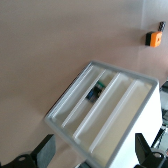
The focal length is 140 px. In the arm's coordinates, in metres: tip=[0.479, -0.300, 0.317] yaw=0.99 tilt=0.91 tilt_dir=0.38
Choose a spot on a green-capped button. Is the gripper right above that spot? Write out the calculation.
Green-capped button: pixel (97, 89)
Going straight down, the gripper lands at: (11, 65)
Gap right in the image ~ 0.202 m
Gap up in the image ~ -0.123 m
Image right, in the arm's axes = (cos(yaw), sin(yaw)) = (cos(0.99), sin(0.99)) = (0.549, 0.836)
Image up, in the arm's axes = (-sin(yaw), cos(yaw)) = (-0.836, 0.549)
Move = gap right * image right + gap up * image up = 0.202 * (0.549, 0.836) + (-0.123) * (-0.836, 0.549) = (0.214, 0.101) m
Target = tip + move = (0.479, -0.300) + (0.214, 0.101) = (0.693, -0.199) m
Length of the move = sqrt(0.214**2 + 0.101**2) = 0.237 m
Lined up (within 0.02 m)? 0.237 >= 0.02, so no
